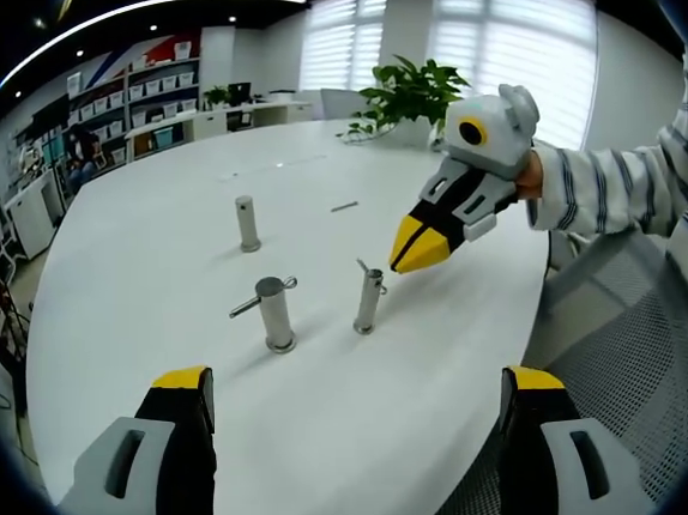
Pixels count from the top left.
the surface at (549,191) z-depth: 187 mm
camera depth of the surface at (168,100): 3142 mm
the surface at (405,382) distance to camera: 177 mm
measured distance the surface at (309,401) to the surface at (549,191): 289 mm
Euclidean the surface at (168,100)–the surface at (405,382): 5346 mm
